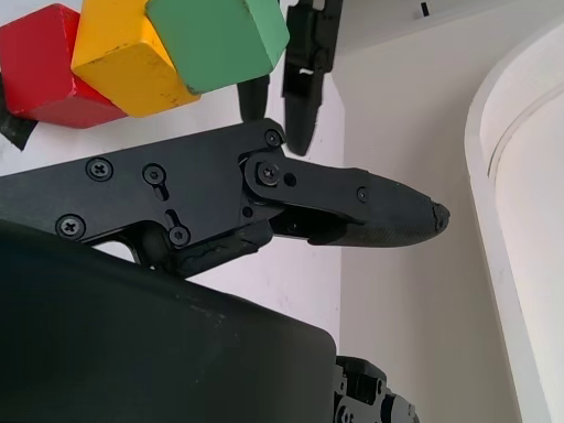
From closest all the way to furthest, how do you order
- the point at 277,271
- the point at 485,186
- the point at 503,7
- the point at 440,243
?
the point at 277,271 → the point at 485,186 → the point at 440,243 → the point at 503,7

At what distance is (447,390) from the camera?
2.720 feet

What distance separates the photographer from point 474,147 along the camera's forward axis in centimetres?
91.7

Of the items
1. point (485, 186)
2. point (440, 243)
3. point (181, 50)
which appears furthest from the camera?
point (440, 243)

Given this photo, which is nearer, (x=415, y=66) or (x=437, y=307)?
(x=437, y=307)

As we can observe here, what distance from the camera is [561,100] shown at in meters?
1.087

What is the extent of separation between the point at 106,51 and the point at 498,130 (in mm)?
1086

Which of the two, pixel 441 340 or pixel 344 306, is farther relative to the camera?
pixel 344 306

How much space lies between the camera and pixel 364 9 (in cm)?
168.6

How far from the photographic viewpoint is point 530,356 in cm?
66.0

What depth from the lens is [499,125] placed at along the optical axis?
3.533 ft

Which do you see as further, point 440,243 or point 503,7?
point 503,7

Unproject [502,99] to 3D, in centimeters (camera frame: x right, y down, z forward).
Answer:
(54.4, -27.5, 104.5)

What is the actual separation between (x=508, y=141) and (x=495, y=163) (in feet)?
0.270

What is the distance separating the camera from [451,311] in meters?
0.906

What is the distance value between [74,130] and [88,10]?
0.081 metres

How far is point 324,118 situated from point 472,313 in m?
0.507

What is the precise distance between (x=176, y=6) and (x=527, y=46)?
3.449ft

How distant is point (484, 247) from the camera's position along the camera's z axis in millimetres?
794

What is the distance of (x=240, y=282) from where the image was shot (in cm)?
45.9

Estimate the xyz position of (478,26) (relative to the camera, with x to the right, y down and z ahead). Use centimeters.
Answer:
(61.6, -57.8, 133.8)

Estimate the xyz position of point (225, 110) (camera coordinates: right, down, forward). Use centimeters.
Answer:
(-6.0, -10.8, 47.2)

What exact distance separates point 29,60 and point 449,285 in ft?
2.948
